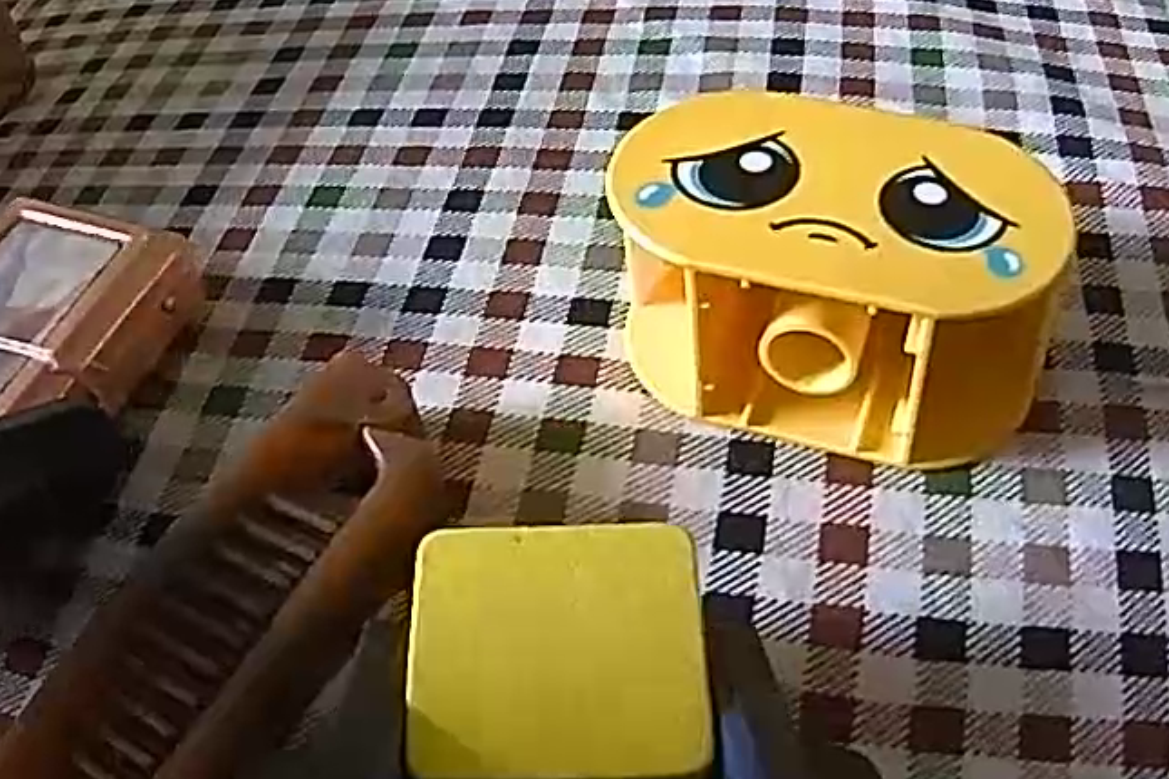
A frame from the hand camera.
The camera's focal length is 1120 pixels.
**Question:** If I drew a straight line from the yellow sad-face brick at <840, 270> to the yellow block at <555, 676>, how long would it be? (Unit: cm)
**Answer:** About 5.9 cm.

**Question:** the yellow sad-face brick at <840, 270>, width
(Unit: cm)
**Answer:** About 5.6 cm.

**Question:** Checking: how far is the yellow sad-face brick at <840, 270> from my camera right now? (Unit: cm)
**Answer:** About 12.9 cm.

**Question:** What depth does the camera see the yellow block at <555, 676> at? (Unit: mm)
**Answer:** About 104 mm.

